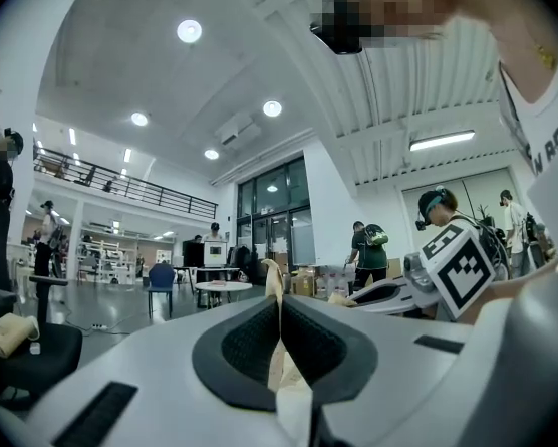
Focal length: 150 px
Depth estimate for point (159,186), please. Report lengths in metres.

~4.75 metres

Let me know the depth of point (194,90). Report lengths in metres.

~3.29 metres

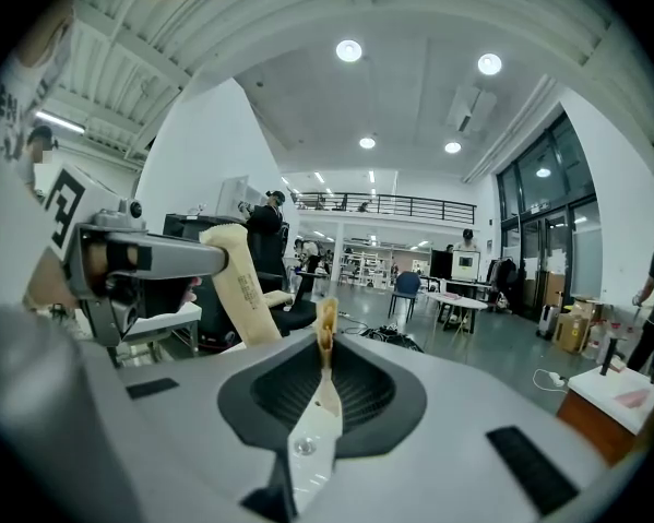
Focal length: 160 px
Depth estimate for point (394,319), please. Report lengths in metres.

~2.53 metres

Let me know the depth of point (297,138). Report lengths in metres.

~5.75 metres

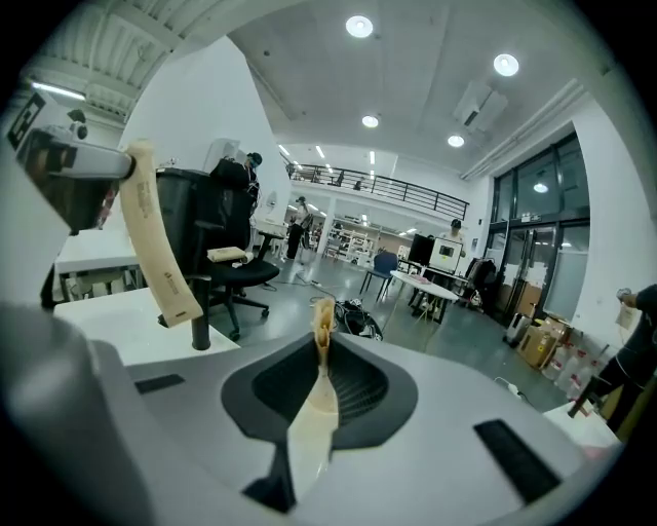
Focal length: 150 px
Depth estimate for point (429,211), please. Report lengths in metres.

~4.90 metres

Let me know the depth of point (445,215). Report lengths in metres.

~4.74 metres

